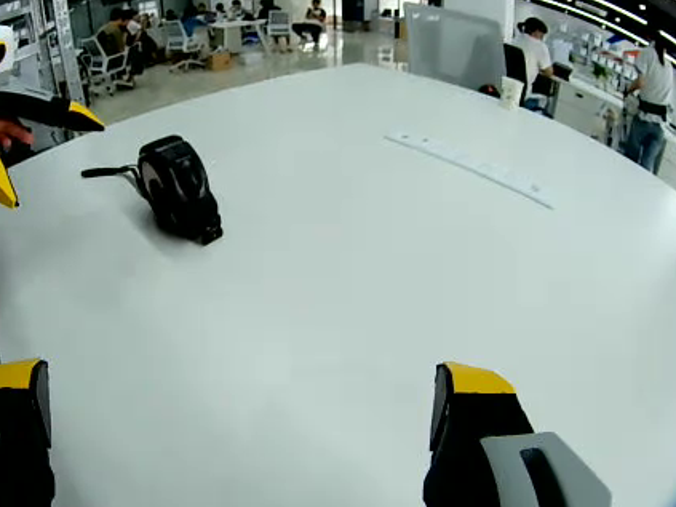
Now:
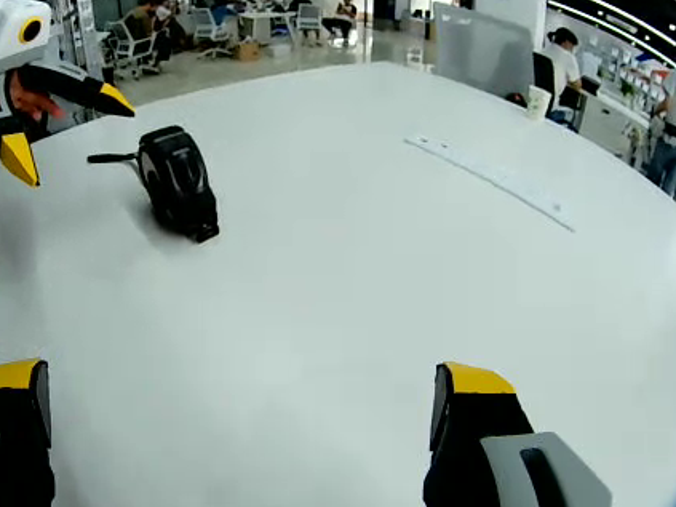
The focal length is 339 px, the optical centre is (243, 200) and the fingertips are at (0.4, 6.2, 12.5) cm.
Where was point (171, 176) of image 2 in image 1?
[175, 183]
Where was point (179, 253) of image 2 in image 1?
[184, 256]
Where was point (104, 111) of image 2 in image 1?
[80, 129]
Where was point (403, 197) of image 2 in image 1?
[391, 190]
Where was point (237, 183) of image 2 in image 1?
[233, 187]
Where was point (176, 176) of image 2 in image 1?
[180, 182]
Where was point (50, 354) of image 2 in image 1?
[51, 358]
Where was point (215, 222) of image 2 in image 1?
[218, 225]
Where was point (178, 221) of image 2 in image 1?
[181, 225]
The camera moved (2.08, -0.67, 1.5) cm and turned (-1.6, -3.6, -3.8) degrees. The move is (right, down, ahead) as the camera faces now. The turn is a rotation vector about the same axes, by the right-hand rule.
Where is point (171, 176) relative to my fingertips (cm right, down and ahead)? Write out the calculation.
Same point in image 1: (175, 183)
Lens distortion: small
Without the rotation = (175, 183) rotated by (1.6, 3.6, 3.8) degrees = (198, 170)
Disparity in x = 198 − 171 = 27 px
Pixels from centre = 198 − 243 = -45 px
Depth = (focal length × move right − pixels from centre × move ahead) / disparity = (339 × 2.08 − (-45) × 1.5) / 27 = (705.12 − (-67.5)) / 27 = 772.62 / 27 = 28.6 cm
Right of the camera = (x − centre x) × depth / focal length = (171 − 243) × 28.6 / 339 = -6.1 cm
Down from the camera = (y − centre y) × depth / focal length = (176 − 200) × 28.6 / 339 = -2.0 cm
From the fingertips = (right, down, depth) − fingertips = (-6.1, -2.0, 28.6) − (0.4, 6.2, 12.5) = (-6.5, -8.2, 16.1) cm
Would closing now pinch that exact spot? no
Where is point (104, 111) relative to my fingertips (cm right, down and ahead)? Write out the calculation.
Same point in image 1: (80, 129)
Lens distortion: too large to triangulate
Depth by eye ≈ 30.0 cm
Right of the camera ≈ -13.4 cm
Down from the camera ≈ -8.6 cm
From the fingertips = (right, down, depth) − fingertips = (-13.4, -8.6, 30.0) − (0.4, 6.2, 12.5) = (-13.8, -14.8, 17.5) cm
Would closing now pinch that exact spot? no
